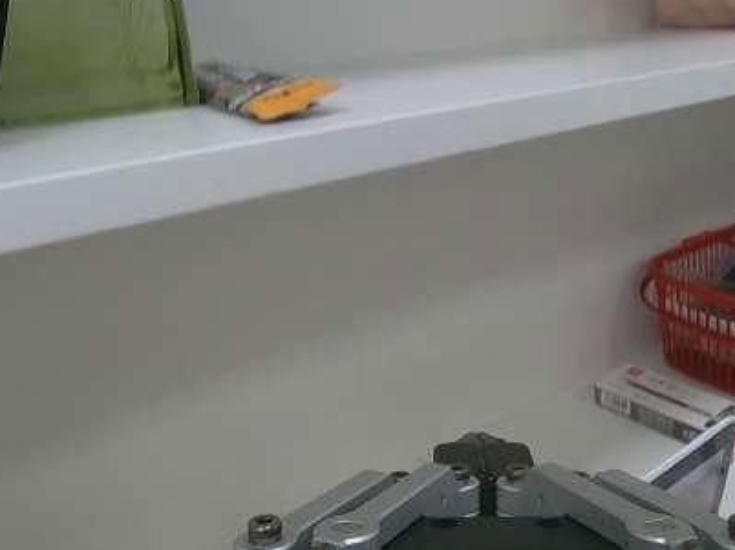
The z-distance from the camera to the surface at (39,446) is 0.46 metres.
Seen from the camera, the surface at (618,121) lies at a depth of 0.66 metres.
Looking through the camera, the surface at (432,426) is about 0.64 metres away.
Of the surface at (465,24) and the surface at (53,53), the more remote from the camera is the surface at (465,24).
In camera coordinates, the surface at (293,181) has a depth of 0.24 metres.
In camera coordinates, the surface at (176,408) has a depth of 0.50 metres.
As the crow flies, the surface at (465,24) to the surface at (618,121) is 0.21 metres.
